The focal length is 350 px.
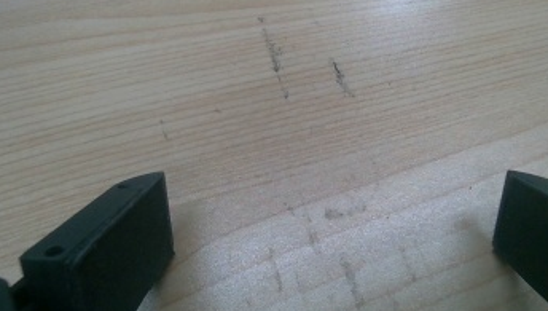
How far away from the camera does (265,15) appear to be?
0.464ft

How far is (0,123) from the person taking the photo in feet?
0.406

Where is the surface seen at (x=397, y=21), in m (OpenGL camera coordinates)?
(0.049, 0.053, -0.136)

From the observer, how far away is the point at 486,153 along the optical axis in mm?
107

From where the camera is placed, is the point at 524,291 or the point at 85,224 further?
the point at 524,291

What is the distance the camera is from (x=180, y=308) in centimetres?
9.2

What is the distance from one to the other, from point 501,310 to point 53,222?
128 mm

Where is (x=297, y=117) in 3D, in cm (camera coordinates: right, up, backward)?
(0.8, 1.3, -11.8)

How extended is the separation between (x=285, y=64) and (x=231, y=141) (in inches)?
1.45

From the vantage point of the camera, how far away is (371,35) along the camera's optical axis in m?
0.133

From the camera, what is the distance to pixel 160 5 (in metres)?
0.147

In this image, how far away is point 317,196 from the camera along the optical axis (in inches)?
4.08

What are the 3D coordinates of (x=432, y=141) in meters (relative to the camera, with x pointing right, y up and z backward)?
(0.052, 0.005, -0.110)

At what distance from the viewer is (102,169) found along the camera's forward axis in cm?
11.3

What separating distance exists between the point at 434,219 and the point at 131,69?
0.117 metres

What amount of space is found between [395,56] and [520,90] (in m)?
0.045

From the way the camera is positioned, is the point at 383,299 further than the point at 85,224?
Yes

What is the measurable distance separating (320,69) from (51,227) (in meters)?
0.101

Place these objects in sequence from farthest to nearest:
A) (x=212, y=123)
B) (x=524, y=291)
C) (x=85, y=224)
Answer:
(x=212, y=123)
(x=524, y=291)
(x=85, y=224)

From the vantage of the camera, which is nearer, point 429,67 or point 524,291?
point 524,291

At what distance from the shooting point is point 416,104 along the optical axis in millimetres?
117

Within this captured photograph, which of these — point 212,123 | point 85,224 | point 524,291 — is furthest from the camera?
point 212,123

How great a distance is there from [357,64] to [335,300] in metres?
0.082
